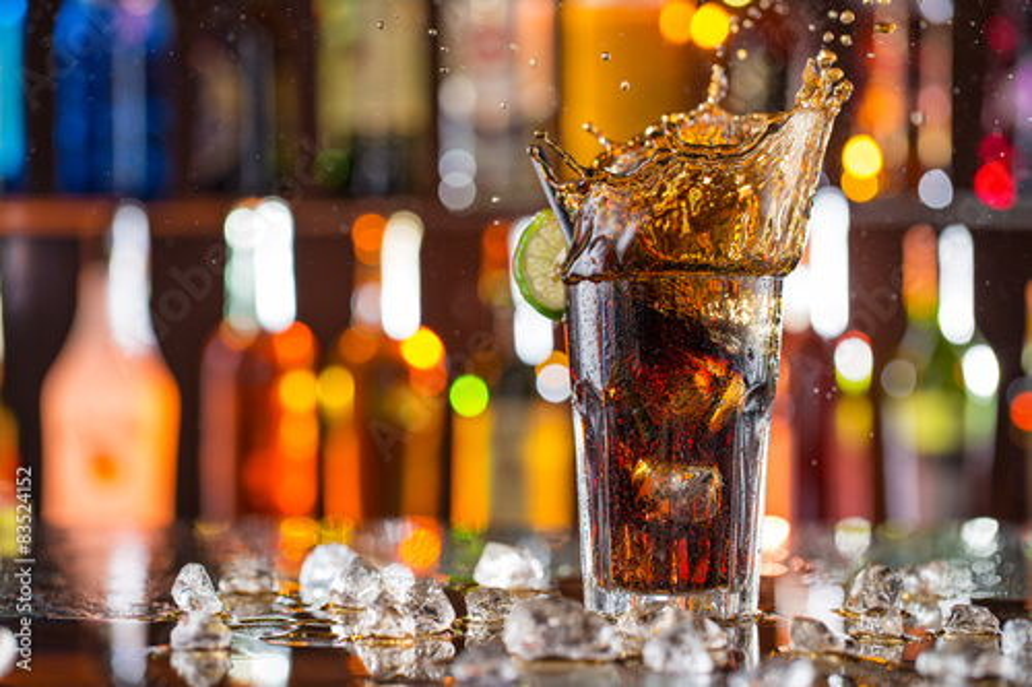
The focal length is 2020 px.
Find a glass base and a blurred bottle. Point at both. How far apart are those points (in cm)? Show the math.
Glass base: pixel (684, 601), depth ≈ 80.8 cm
Blurred bottle: pixel (112, 399), depth ≈ 162.9 cm
Offset across the image ≈ 39.7 cm
Depth offset = 162.9 - 80.8 = 82.1 cm
Total distance = sqrt(offset across the image^2 + depth offset^2) = sqrt(39.7^2 + 82.1^2) = 91.2 cm
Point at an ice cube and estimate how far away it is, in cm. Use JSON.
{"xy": [558, 632], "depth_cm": 71.4}
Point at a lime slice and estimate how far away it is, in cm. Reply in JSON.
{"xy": [541, 265], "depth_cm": 92.0}
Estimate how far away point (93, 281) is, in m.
1.687
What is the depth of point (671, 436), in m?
0.821
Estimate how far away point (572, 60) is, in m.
1.548
